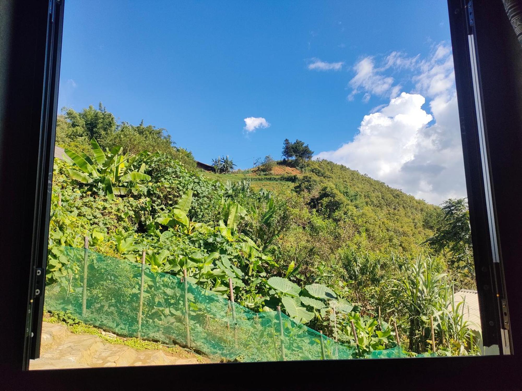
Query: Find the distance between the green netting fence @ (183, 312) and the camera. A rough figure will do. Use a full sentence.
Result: The camera is separated from the green netting fence @ (183, 312) by 4.7 m.
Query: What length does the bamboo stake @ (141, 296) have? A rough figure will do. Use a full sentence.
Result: The span of the bamboo stake @ (141, 296) along its longest direction is 1.2 m.
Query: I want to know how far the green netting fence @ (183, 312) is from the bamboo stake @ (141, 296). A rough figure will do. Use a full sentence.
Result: The distance separating the green netting fence @ (183, 312) and the bamboo stake @ (141, 296) is roughly 0.6 m.
